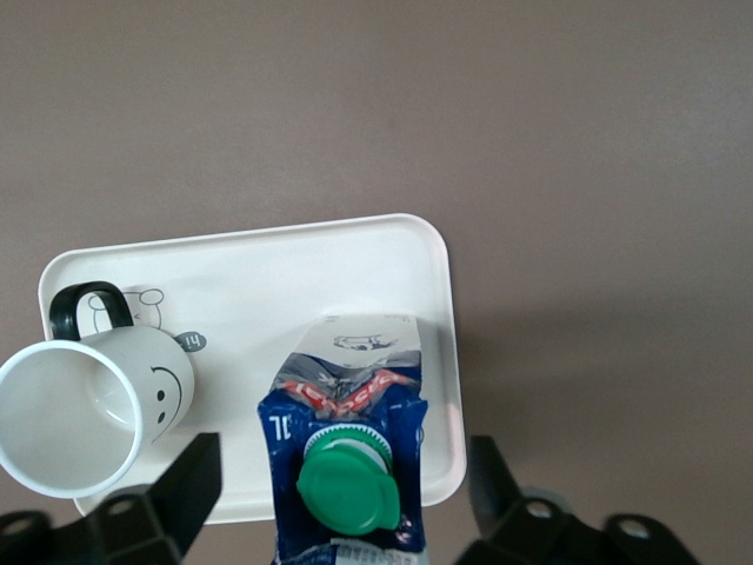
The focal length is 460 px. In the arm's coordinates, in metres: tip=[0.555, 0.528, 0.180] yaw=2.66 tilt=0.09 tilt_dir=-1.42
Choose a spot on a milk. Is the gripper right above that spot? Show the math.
Milk: pixel (345, 452)
Spot straight below the gripper: (349, 450)
Error right in the image ~ 0.001 m
Error up in the image ~ 0.007 m
Image right, in the arm's axes = (cos(yaw), sin(yaw)) = (cos(2.66), sin(2.66)) = (-0.886, 0.463)
Image up, in the arm's axes = (-sin(yaw), cos(yaw)) = (-0.463, -0.886)
Move = error right * image right + error up * image up = 0.001 * (-0.886, 0.463) + 0.007 * (-0.463, -0.886) = (-0.004, -0.006) m
New position = tip + move = (0.555, 0.528) + (-0.004, -0.006) = (0.551, 0.522) m
Distance to move = sqrt((-0.004)**2 + (-0.006)**2) = 0.007 m
Lined up (within 0.02 m)? 0.007 < 0.02, so yes
